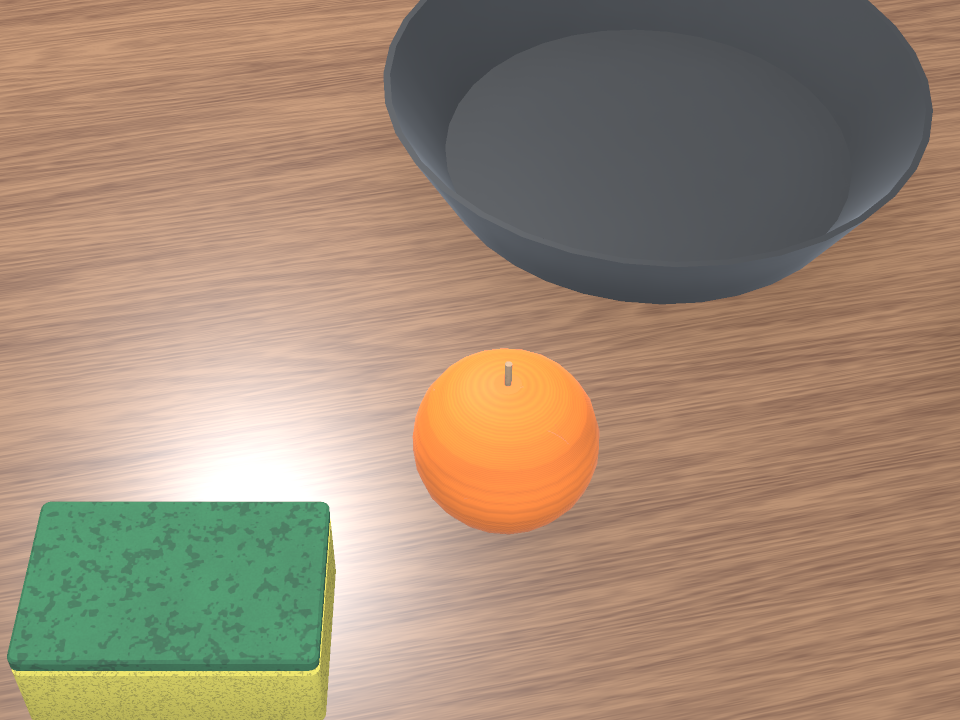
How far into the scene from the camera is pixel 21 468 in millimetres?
580

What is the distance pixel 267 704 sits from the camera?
19.60 inches

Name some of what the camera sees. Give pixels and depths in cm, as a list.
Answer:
- sponge (176,611): 49.1 cm

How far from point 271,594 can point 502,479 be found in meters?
0.087

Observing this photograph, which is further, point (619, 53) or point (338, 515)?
point (619, 53)

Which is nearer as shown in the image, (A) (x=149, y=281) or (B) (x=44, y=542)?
(B) (x=44, y=542)

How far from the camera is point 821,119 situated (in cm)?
72.0

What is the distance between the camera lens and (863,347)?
0.626 metres

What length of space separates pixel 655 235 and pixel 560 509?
0.174 m

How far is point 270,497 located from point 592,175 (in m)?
0.222

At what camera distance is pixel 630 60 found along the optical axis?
2.458ft

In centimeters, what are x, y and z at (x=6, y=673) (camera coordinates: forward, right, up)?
(52.0, -16.1, -10.7)

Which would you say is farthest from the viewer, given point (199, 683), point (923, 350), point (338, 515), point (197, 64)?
point (197, 64)

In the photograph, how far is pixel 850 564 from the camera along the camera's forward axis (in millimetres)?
554

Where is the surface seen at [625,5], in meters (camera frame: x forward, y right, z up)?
(0.763, 0.073, 0.177)

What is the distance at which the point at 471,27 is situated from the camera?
2.404 ft

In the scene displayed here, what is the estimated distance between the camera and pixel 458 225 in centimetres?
67.4

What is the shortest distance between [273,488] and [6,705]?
123 mm
